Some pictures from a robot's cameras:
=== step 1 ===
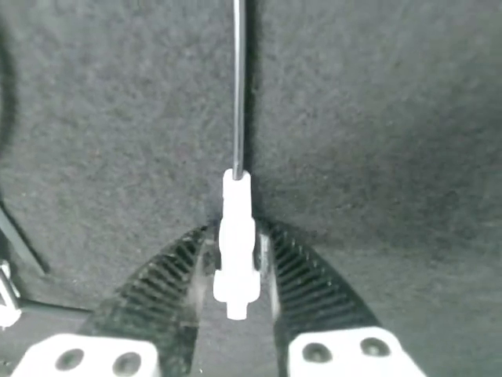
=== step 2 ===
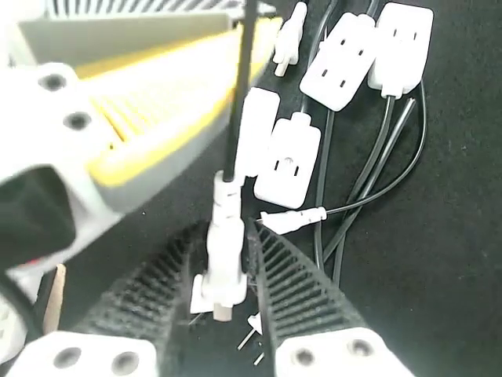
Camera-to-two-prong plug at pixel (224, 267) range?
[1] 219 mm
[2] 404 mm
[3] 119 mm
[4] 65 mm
[3]
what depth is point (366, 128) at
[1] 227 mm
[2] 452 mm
[1]
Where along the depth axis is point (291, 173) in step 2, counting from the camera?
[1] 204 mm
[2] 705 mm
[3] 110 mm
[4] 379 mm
[1]
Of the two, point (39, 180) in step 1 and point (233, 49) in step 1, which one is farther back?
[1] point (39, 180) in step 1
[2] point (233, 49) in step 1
[1]
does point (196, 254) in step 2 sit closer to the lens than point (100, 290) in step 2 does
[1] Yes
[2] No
[1]
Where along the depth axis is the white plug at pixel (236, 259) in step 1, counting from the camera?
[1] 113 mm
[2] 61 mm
[1]
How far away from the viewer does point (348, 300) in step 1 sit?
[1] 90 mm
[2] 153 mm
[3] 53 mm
[1]
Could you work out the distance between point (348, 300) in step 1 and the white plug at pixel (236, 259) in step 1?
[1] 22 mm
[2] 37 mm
[2]
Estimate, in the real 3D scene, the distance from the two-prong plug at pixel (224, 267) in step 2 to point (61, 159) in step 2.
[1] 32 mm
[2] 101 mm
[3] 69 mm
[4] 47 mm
[3]
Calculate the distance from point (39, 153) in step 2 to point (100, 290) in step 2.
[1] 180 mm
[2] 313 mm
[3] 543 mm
[1]
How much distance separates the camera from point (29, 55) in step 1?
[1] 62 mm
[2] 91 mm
[2]
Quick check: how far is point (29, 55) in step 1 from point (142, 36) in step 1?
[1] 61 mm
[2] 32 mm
[2]
